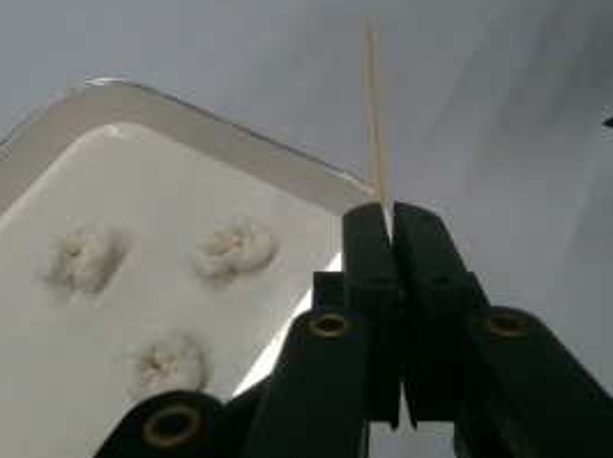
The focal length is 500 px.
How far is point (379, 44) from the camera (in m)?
0.232
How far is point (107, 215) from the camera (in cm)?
18.8
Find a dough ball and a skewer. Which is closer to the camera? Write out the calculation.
Dough ball: at (233, 247), depth ~ 17.3 cm
Skewer: at (374, 113), depth ~ 21.0 cm
Comparison: 17.3 < 21.0
Answer: dough ball
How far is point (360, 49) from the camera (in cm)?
23.1
